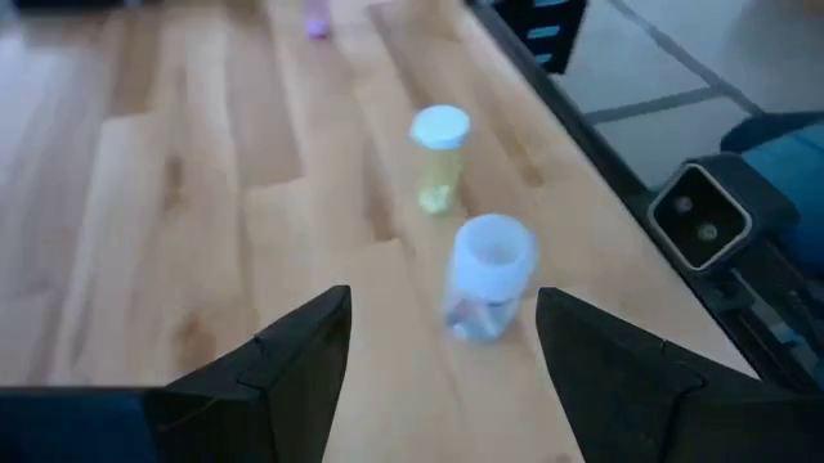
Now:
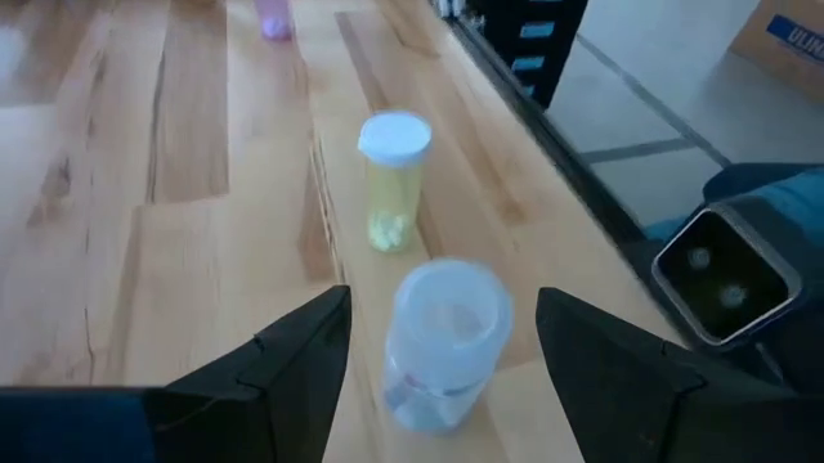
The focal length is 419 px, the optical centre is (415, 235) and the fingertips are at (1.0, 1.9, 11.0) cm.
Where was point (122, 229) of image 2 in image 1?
[230, 209]
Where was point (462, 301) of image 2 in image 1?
[501, 242]
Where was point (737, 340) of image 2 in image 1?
[713, 265]
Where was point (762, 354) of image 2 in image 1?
[736, 275]
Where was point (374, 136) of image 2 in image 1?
[423, 126]
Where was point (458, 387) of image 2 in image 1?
[498, 301]
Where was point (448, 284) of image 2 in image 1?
[491, 232]
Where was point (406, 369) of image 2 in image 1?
[461, 291]
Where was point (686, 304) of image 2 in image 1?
[672, 241]
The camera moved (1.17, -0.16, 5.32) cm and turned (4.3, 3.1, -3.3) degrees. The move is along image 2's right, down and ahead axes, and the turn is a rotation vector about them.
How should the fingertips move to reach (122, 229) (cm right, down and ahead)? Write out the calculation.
In image 1: (230, 209)
Lens distortion: small
Corrected for the turn = (230, 209) rotated by (-4.3, -3.1, 3.3) degrees = (204, 229)
Parallax in x = 204 - 122 = 82 px
Pixels from centre = 204 - 415 = -211 px
Depth = (focal length * move right - pixels from centre * move ahead) / parallax = (419 * 1.17 - (-211) * 5.32) / 82 = (490.23 - (-1122.52)) / 82 = 1612.75 / 82 = 19.7 cm
Right of the camera ~ -14.0 cm
Down from the camera ~ -0.3 cm
Offset = (right, down, depth) - fingertips = (-14.0, -0.3, 19.7) - (1.0, 1.9, 11.0) = (-15.0, -2.2, 8.7) cm
If I closed now, would that point be between the fingertips? no
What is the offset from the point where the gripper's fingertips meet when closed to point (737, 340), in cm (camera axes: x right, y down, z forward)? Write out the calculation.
In image 1: (713, 265)
Lens distortion: small
Corrected for the turn = (713, 265) rotated by (-4.3, -3.1, 3.3) degrees = (680, 311)
Parallax in x = 680 - 737 = -57 px
Pixels from centre = 680 - 415 = 265 px
Depth = (focal length * move right - pixels from centre * move ahead) / parallax = (419 * 1.17 - 265 * 5.32) / (-57) = (490.23 - 1409.8) / (-57) = -919.57 / (-57) = 16.1 cm
Right of the camera ~ 12.6 cm
Down from the camera ~ 4.1 cm
Offset = (right, down, depth) - fingertips = (12.6, 4.1, 16.1) - (1.0, 1.9, 11.0) = (11.6, 2.2, 5.1) cm
If I closed now, would that point be between the fingertips? no
